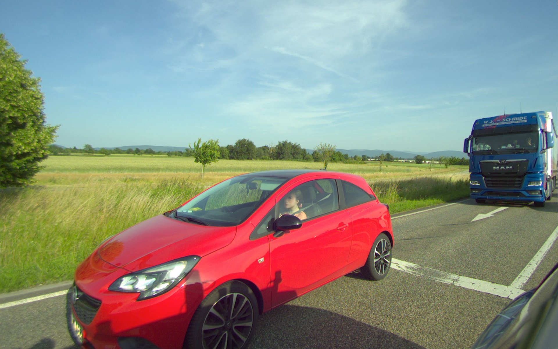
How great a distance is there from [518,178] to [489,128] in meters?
2.25

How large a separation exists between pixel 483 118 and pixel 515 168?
95.9 inches

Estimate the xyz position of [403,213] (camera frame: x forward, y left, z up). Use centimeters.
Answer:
(983, -437, -137)

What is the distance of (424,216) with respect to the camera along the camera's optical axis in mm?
9113

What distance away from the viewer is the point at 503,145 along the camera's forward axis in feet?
38.8

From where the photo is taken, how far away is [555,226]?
7354 millimetres

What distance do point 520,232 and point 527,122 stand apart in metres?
7.08

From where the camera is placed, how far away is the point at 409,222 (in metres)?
8.11

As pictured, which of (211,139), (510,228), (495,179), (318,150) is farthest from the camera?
(318,150)

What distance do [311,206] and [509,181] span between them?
1131 cm

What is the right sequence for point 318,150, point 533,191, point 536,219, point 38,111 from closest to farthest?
1. point 536,219
2. point 533,191
3. point 38,111
4. point 318,150

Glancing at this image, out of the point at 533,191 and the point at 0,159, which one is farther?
the point at 533,191

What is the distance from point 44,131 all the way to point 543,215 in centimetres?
1874

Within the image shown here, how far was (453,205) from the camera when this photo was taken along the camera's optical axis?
38.3 feet

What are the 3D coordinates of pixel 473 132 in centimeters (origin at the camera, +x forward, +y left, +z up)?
(1262, -867, 164)

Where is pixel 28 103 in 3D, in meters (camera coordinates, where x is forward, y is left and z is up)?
(11.12, 9.50, 2.49)

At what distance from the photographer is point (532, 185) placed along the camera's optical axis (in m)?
11.1

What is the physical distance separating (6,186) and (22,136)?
91.4 inches

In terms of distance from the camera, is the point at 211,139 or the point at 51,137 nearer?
the point at 51,137

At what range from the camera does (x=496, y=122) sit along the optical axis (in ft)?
39.9

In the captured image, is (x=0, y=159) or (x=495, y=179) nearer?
(x=0, y=159)

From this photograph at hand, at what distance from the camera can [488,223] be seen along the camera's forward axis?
7958 millimetres

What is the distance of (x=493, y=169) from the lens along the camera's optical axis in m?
12.0
